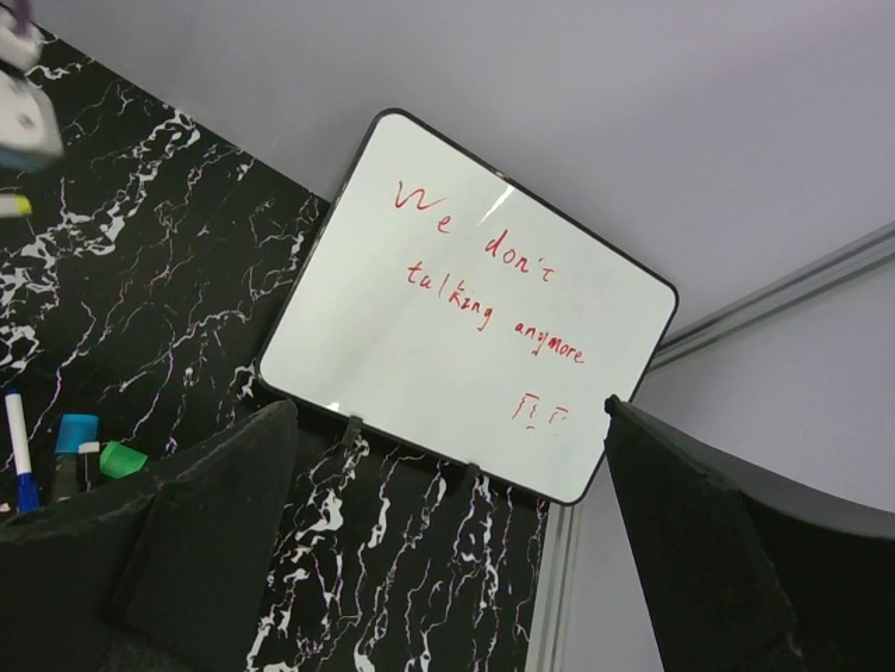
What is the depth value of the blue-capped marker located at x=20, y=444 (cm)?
43.3cm
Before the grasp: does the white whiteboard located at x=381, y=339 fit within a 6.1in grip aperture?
no
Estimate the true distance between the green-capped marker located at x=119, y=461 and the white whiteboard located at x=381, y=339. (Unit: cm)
25.2cm
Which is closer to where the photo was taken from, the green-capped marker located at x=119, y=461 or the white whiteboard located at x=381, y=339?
the green-capped marker
